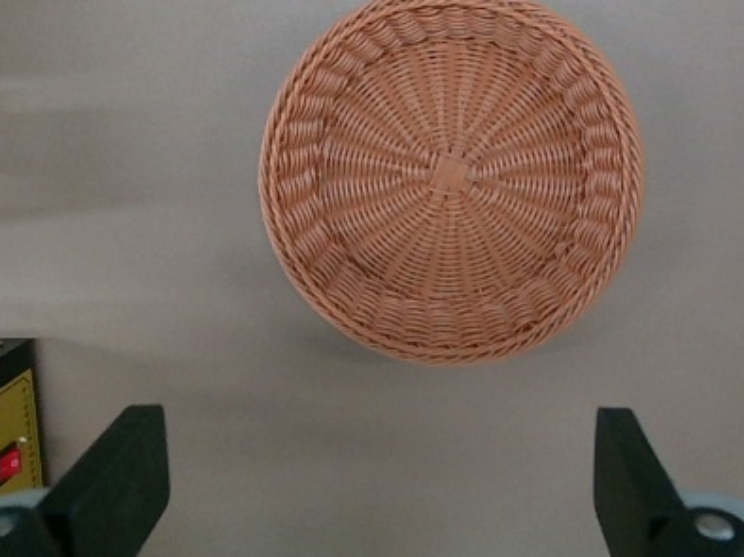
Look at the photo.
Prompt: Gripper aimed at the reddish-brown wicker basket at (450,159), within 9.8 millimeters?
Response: No

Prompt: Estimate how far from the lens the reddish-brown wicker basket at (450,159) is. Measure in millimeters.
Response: 600 millimeters

